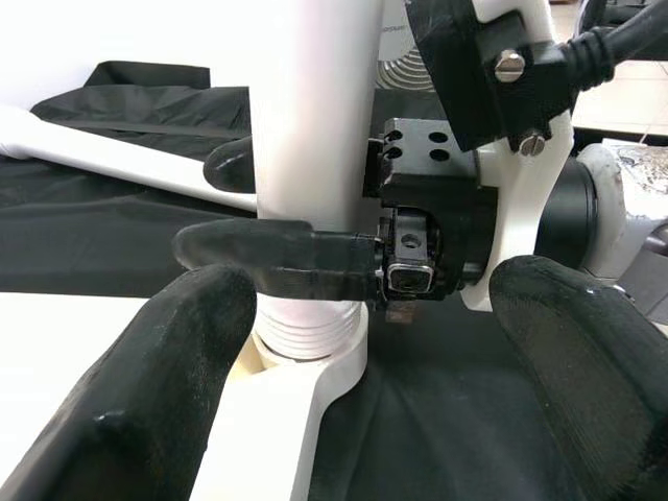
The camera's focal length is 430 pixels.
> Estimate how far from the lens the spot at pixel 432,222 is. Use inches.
5.1 in.
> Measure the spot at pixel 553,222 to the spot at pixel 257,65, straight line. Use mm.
100 mm.
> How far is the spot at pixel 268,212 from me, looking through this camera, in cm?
14.3 cm.
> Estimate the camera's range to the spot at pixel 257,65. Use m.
0.120 m.
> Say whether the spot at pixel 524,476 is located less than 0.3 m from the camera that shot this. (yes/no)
Yes.
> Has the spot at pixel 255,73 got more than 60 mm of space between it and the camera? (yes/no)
Yes.
